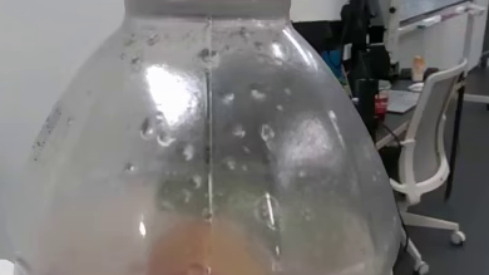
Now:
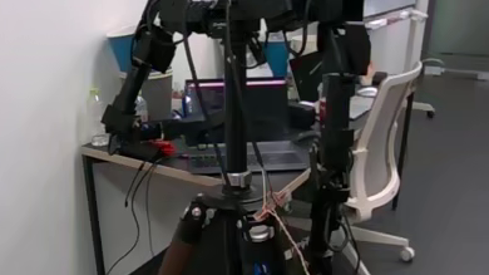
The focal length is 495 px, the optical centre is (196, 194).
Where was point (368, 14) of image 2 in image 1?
[421, 13]
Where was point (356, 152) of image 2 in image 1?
[404, 142]
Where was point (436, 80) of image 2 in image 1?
out of view
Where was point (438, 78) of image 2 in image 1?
out of view
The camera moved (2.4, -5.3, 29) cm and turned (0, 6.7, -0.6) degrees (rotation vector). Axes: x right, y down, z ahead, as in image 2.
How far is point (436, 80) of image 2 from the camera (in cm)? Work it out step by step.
Match in image 1: out of view, so can't triangulate
Depth ≈ 576.5 cm
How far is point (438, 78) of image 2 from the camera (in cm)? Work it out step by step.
Match in image 1: out of view, so can't triangulate
Depth ≈ 590.5 cm
